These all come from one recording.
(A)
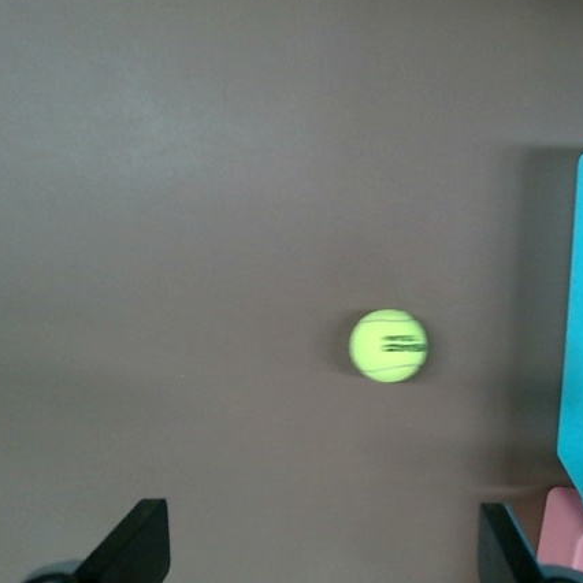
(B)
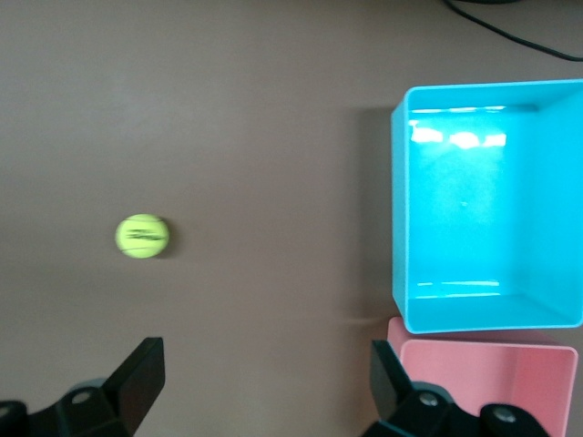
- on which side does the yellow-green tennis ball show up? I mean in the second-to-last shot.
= right
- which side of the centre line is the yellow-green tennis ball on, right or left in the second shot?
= left
